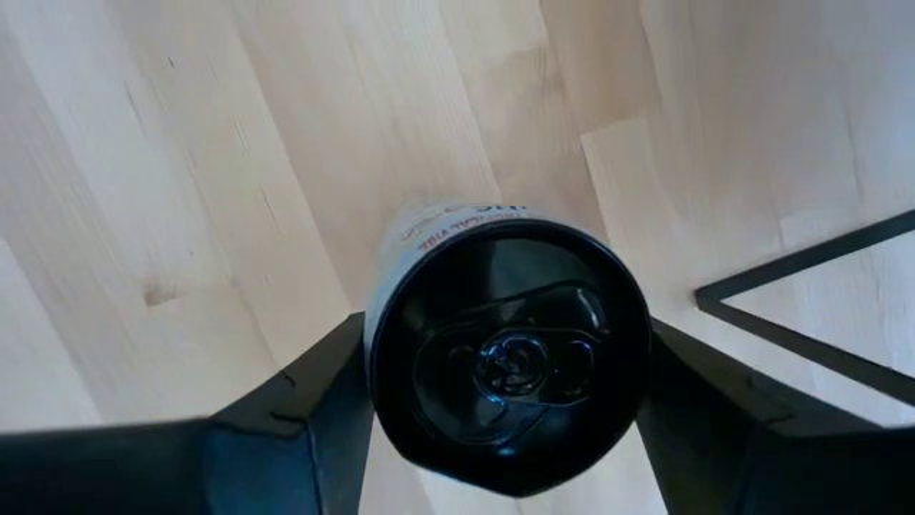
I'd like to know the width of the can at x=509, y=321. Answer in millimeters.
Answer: About 56 mm, judging by the image.
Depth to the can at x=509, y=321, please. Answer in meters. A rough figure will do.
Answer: Its depth is about 0.09 m.
